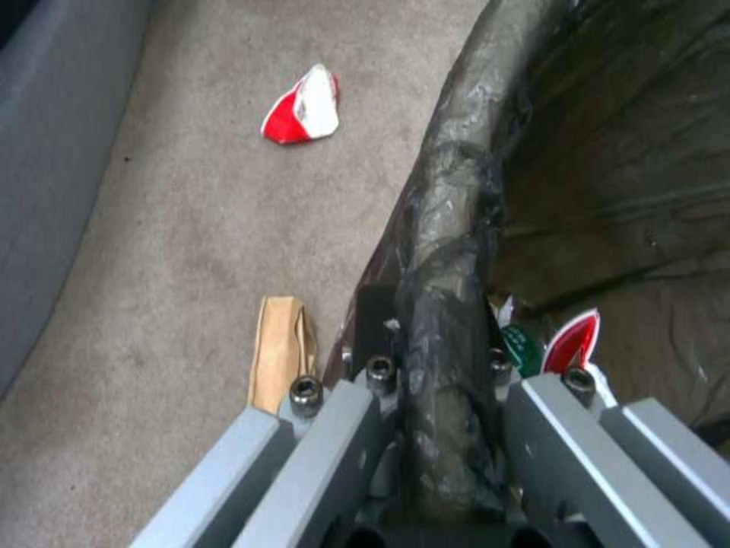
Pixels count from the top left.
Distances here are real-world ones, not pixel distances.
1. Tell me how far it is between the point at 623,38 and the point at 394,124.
53.8 centimeters
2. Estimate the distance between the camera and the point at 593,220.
25.1 centimeters
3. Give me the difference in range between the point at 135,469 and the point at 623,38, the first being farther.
28.4 centimeters
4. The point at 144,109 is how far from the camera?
71.0 centimeters
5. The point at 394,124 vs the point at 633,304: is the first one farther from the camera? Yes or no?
Yes
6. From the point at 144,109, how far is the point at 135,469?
51.4 centimeters
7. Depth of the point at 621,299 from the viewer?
27.9 centimeters
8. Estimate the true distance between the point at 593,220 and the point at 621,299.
6.3 centimeters
